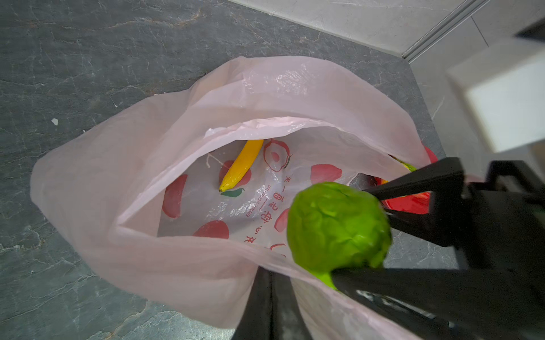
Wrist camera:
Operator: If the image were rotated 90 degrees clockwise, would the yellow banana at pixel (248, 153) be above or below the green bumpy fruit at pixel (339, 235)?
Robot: above
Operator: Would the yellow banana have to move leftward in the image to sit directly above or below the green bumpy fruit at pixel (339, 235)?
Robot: no
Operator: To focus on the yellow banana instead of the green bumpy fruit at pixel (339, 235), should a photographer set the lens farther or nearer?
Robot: farther
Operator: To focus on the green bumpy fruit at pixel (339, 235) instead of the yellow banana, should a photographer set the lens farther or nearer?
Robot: nearer
